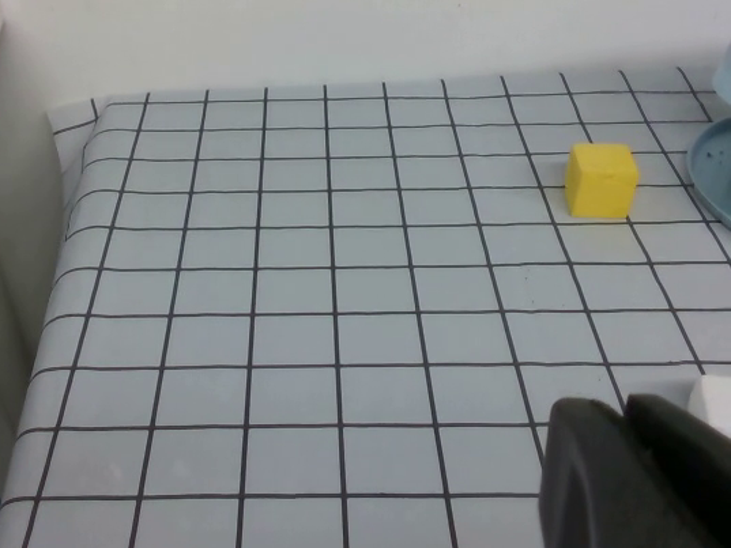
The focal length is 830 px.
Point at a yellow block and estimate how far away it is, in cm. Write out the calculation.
Position in the image: (602, 174)
Edges: (565, 180), (637, 180)
Span in the image = 637 - 565 = 72 px
Real span ~ 4.9 cm
Distance from the camera = focal length * real span / span in the image = 830 * 4.9 / 72 = 56.5 cm
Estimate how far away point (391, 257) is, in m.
0.574
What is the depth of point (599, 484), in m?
0.089
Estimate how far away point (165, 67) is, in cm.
75.0
